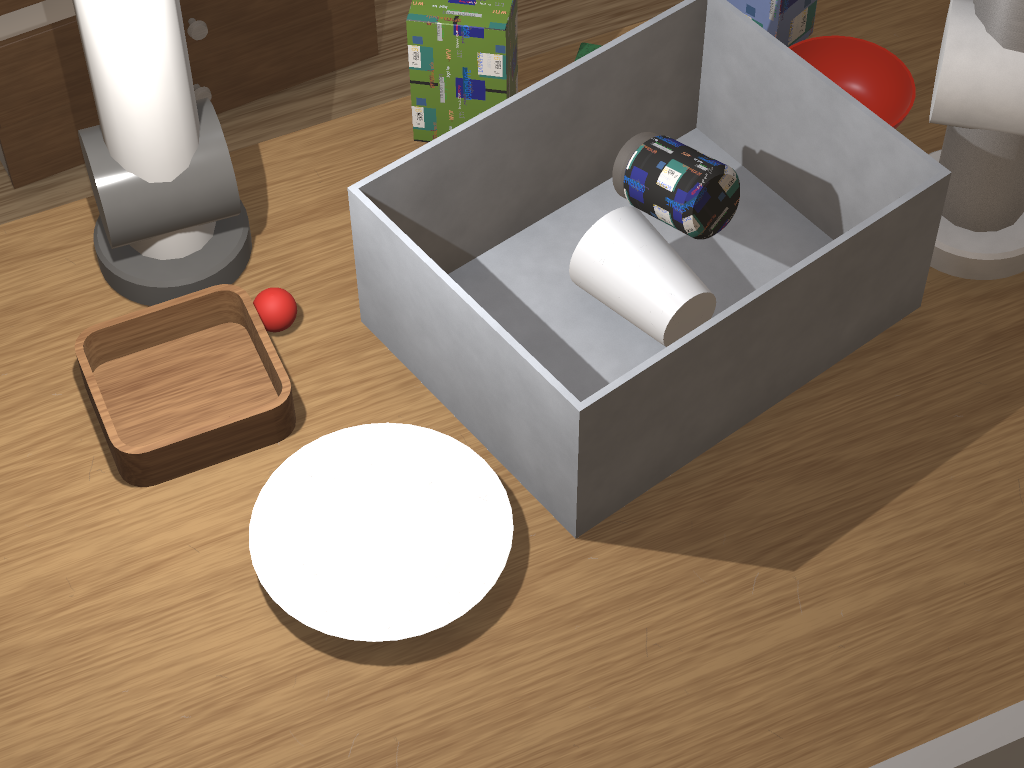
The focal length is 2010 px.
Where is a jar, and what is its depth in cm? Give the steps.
Location: (676, 184)
Endpoints: (617, 155), (734, 213)
Apparent span = √((734 − 617)² + (213 − 155)²) = 131 px
Actual span ≈ 11.5 cm
Distance = focal length × actual span / apparent span = 2010 × 11.5 / 131 = 176.5 cm
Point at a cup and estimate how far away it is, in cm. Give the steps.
Location: (640, 276)
Endpoints: (610, 308), (675, 251)
Apparent span = √((675 − 610)² + (308 − 251)²) = 86 px
Actual span ≈ 7.4 cm
Distance = focal length × actual span / apparent span = 2010 × 7.4 / 86 = 173.0 cm
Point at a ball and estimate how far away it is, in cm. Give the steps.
Location: (276, 309)
Endpoints: (267, 288), (287, 328)
Apparent span = √((287 − 267)² + (328 − 288)²) = 45 px
Actual span ≈ 3.9 cm
Distance = focal length × actual span / apparent span = 2010 × 3.9 / 45 = 174.2 cm
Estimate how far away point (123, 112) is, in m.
1.641
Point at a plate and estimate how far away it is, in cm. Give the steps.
Location: (381, 532)
Endpoints: (249, 532), (512, 532)
Apparent span = 512 − 249 = 263 px
Actual span ≈ 21.2 cm
Distance = focal length × actual span / apparent span = 2010 × 21.2 / 263 = 162.0 cm
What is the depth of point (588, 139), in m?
1.829
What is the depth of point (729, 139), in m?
1.898
